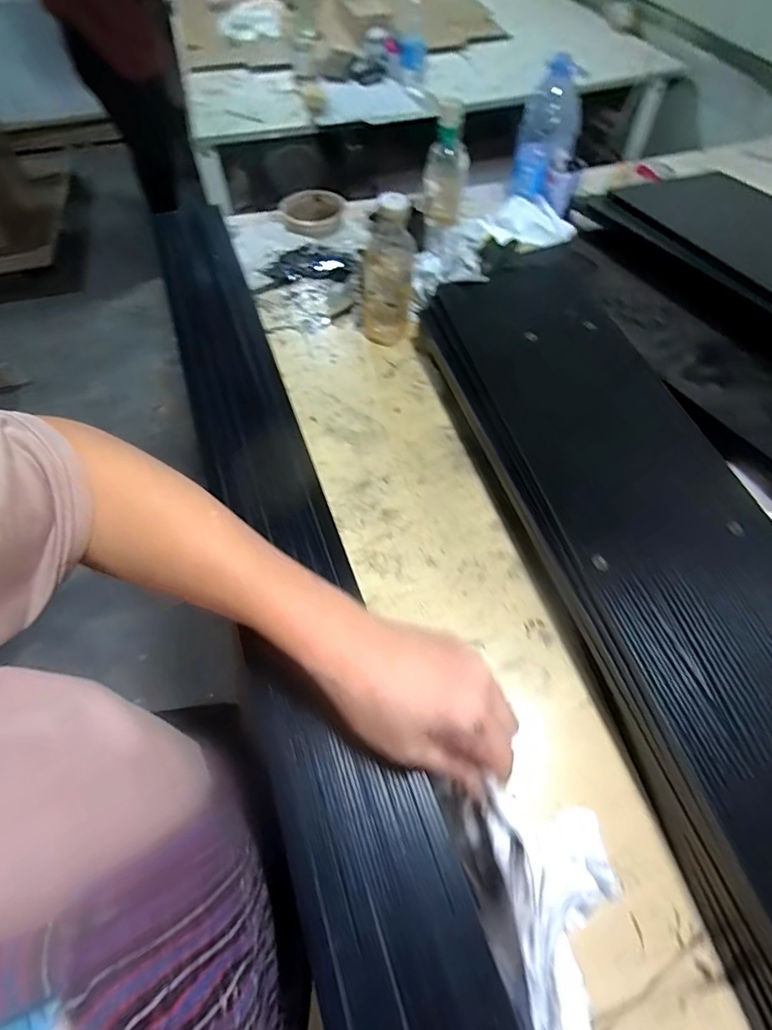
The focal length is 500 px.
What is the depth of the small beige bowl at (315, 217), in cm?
102.0
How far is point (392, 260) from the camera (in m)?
0.708
